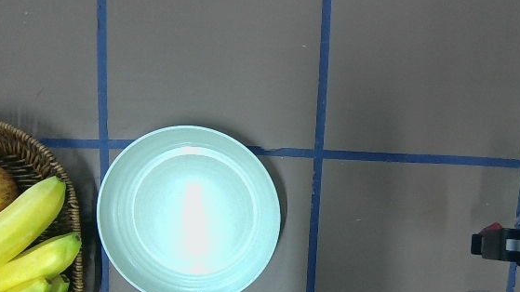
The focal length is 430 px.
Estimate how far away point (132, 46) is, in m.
0.462
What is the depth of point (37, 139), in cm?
47.3
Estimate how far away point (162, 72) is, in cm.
46.6
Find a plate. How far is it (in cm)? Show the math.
Pixel: (187, 213)
Endpoints: (97, 214), (279, 214)
Span in the image = 279 - 97 = 182 px
Actual span ~ 19.3 cm
Distance from the camera = focal length * actual span / span in the image = 430 * 19.3 / 182 = 45.6 cm
